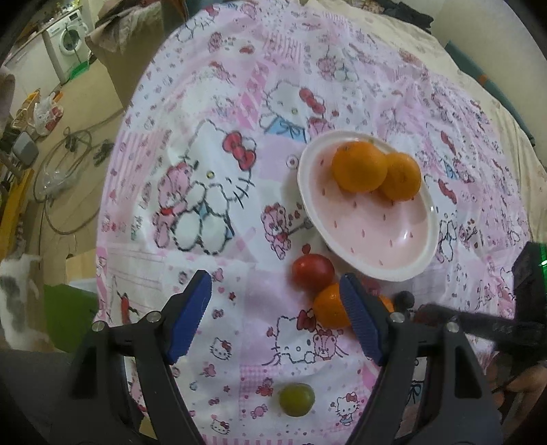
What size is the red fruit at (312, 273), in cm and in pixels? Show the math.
Real span ≈ 3.3 cm
Edge pixels: (308, 290), (317, 254)
Span in pixels = √((317 - 308)² + (290 - 254)²) = 37 px
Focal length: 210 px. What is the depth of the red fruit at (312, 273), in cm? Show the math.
Depth = focal length × real span / span in pixels = 210 × 3.3 / 37 = 18.7 cm
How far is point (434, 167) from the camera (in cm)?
27.6
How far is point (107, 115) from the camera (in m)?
0.805
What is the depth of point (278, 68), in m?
0.293
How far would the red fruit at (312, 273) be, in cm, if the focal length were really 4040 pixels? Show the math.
Depth = focal length × real span / span in pixels = 4040 × 3.3 / 37 = 360.3 cm
